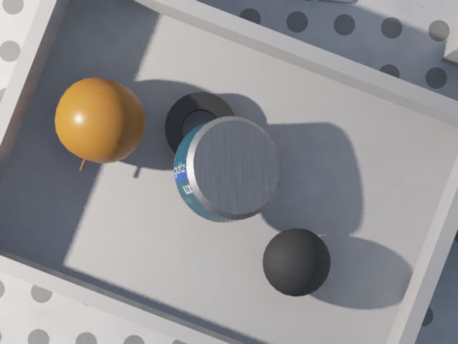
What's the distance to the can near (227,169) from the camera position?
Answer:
1.28 meters
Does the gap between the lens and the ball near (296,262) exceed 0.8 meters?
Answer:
yes
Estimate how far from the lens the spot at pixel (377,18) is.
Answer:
1.35 meters
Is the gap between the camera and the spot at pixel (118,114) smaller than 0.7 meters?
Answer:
no
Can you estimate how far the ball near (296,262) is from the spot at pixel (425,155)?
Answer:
0.15 meters
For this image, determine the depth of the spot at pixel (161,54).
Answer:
1.35 meters
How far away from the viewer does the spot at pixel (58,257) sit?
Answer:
1.34 meters
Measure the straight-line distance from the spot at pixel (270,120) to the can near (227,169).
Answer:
0.09 meters
